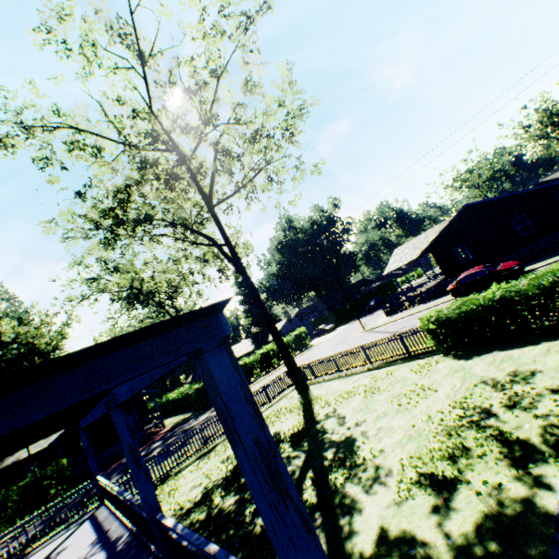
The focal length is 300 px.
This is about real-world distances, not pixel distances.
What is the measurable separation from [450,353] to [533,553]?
9565mm

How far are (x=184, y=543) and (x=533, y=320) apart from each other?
39.3 ft

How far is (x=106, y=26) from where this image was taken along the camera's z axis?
1231 centimetres

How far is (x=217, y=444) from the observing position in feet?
55.8

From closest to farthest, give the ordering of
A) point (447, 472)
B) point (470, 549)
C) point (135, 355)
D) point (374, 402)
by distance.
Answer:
1. point (135, 355)
2. point (470, 549)
3. point (447, 472)
4. point (374, 402)

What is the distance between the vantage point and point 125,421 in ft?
19.6

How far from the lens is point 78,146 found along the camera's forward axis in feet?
47.5

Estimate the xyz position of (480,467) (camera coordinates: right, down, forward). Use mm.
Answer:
(3890, 3644, 5802)

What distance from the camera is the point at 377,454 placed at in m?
7.99

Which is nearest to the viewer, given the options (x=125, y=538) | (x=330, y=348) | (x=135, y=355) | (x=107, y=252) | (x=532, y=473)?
(x=135, y=355)

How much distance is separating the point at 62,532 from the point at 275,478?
49.0 ft

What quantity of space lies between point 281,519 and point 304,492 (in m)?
7.11

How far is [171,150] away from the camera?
54.9ft

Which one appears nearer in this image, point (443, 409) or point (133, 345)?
point (133, 345)

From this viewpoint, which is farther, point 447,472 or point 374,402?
point 374,402

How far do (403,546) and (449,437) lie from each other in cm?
297

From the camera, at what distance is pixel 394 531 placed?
5.36m

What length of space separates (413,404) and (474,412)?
227 centimetres

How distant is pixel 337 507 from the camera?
6.73 metres

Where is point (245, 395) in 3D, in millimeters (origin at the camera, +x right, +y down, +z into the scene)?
(-268, 900, 2315)

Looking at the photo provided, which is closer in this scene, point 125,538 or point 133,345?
point 133,345

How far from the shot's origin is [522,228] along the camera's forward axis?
32737mm

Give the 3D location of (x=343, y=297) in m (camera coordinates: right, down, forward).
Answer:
(16.24, 4.51, 75.67)
